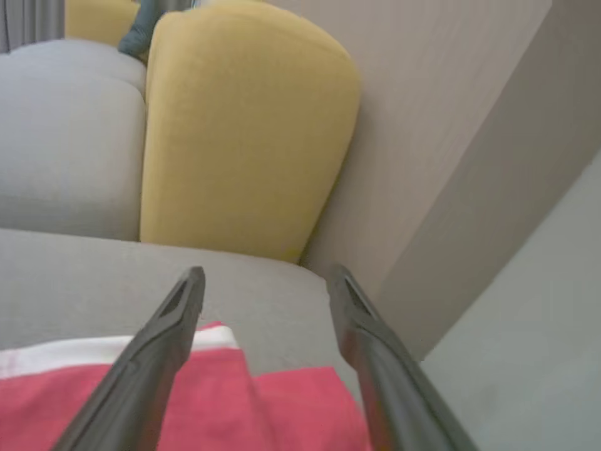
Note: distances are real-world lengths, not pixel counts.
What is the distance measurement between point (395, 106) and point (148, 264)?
39.9 cm

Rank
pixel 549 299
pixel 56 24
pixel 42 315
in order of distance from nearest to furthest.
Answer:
pixel 42 315 → pixel 549 299 → pixel 56 24

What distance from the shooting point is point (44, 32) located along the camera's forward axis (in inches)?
101.48

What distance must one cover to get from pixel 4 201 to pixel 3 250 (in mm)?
199

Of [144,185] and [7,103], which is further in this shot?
[7,103]

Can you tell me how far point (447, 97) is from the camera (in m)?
0.402

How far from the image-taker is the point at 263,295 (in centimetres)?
36.9

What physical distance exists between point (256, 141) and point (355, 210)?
0.630 ft

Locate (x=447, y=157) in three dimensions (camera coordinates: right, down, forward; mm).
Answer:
(171, -78, 390)

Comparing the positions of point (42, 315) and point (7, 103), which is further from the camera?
point (7, 103)

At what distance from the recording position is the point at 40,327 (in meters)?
0.212

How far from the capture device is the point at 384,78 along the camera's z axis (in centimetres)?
49.9

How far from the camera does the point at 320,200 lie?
0.543 meters

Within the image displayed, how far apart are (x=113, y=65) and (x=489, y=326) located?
5.902 ft

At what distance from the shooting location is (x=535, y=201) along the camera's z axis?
46.0cm

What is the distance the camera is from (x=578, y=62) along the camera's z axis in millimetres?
363

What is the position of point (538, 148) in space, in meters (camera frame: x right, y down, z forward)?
(0.285, -0.091, 0.408)

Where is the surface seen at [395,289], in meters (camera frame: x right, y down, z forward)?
(0.136, 0.093, 0.462)

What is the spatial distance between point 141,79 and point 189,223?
1408 mm

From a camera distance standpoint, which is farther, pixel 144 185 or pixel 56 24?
pixel 56 24

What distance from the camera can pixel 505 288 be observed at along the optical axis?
1.696 feet

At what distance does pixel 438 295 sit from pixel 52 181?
2.109 ft

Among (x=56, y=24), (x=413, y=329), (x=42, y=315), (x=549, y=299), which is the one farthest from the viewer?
(x=56, y=24)
